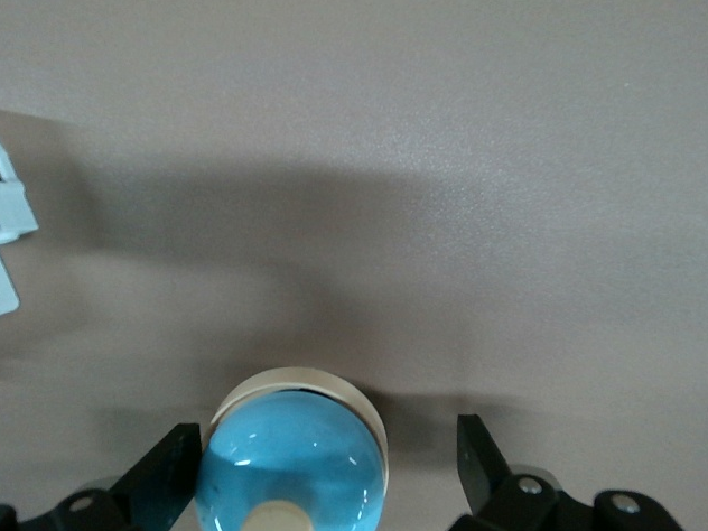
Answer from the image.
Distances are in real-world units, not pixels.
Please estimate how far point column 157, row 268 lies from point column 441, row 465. 119 millimetres
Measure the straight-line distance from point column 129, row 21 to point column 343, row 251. 97 millimetres
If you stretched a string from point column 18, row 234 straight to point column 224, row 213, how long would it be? 65 millimetres
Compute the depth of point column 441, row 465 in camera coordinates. 152 millimetres
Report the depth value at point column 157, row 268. 144 millimetres
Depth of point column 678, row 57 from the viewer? 132 millimetres
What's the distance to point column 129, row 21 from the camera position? 133 millimetres
